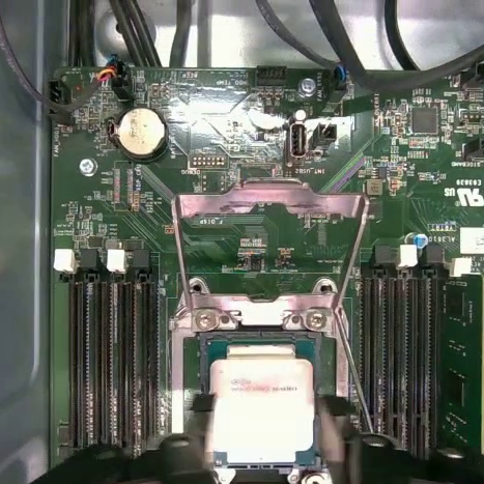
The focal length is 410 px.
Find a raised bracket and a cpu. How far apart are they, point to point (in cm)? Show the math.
Raised bracket: at (273, 198), depth: about 17.8 cm
Cpu: at (262, 398), depth: about 16.8 cm
Offset in the image plane: about 8.3 cm
Depth offset = 17.8 - 16.8 = 1.0 cm
Distance = sqrt(offset in the image plane^2 + depth offset^2) = sqrt(8.3^2 + 1.0^2) = 8.4 cm
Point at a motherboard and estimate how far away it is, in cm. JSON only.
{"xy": [413, 167], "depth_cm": 18.0}
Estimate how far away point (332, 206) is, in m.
0.178
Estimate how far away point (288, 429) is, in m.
0.169
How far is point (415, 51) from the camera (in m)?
0.194
